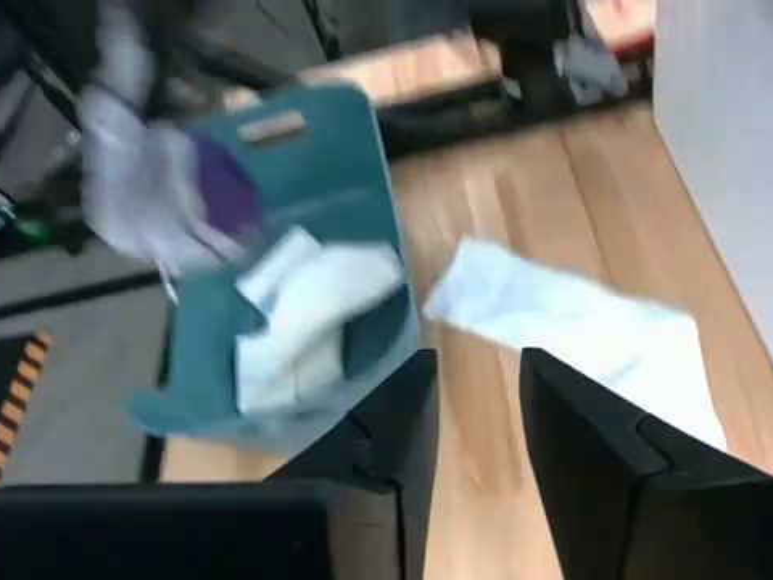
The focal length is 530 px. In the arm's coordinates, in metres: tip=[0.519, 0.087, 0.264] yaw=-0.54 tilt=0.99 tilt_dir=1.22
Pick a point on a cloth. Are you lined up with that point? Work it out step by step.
Cloth: at (527, 305)
Going straight down, the gripper lands at: (574, 561)
Gap right in the image ≈ -0.013 m
Gap up in the image ≈ 0.183 m
Image right, in the arm's axes = (cos(yaw), sin(yaw)) = (cos(-0.54), sin(-0.54)) = (0.858, -0.514)
Image up, in the arm's axes = (-sin(yaw), cos(yaw)) = (0.514, 0.858)
Move = gap right * image right + gap up * image up = -0.013 * (0.858, -0.514) + 0.183 * (0.514, 0.858) = (0.083, 0.164) m
Goal = tip + move = (0.519, 0.087) + (0.083, 0.164) = (0.602, 0.251) m
Distance to move = sqrt(0.083^2 + 0.164^2) = 0.184 m
Lined up (within 0.02 m)? 0.184 >= 0.02, so no
